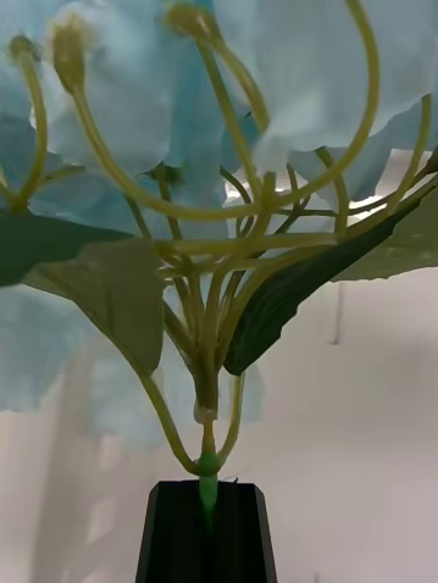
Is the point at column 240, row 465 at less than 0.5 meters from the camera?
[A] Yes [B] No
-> A
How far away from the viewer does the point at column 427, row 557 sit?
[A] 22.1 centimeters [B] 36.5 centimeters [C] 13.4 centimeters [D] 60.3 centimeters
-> A
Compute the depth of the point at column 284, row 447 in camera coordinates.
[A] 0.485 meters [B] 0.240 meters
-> B
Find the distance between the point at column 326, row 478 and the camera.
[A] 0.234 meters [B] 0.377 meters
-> A
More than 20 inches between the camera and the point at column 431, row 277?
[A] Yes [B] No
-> B
